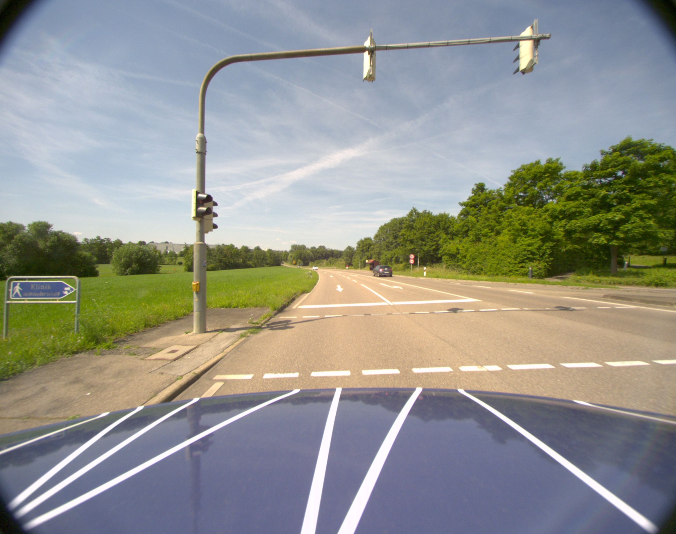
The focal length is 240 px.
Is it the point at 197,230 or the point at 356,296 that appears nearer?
the point at 197,230

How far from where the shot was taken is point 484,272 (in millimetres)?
26312

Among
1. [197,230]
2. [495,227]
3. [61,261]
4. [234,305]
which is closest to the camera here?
[197,230]

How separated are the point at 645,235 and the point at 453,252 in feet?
57.6

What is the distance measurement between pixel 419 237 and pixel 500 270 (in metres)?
18.0

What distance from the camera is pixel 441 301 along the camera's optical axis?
33.6 ft

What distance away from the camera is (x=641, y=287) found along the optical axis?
14.7 m

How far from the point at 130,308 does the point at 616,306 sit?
1898cm

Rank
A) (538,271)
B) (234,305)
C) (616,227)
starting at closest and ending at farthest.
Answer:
(234,305) < (616,227) < (538,271)

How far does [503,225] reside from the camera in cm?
2764

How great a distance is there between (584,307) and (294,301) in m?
11.0

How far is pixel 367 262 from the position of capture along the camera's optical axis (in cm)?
6915

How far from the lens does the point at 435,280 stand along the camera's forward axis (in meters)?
22.6

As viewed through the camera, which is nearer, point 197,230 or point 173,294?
point 197,230

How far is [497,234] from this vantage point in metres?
27.9

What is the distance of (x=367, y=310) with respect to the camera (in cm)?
871

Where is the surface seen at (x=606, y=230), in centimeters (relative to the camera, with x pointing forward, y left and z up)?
(1825, -2056, 301)

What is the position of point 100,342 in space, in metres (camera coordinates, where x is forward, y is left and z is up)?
(4.51, 4.55, -1.38)

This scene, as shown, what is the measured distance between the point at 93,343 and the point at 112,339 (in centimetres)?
50

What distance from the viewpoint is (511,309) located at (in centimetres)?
810

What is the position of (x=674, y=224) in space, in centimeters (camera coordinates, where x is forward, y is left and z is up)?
(1588, -2243, 300)

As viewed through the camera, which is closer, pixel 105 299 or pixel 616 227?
pixel 105 299

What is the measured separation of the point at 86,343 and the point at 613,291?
21759 millimetres
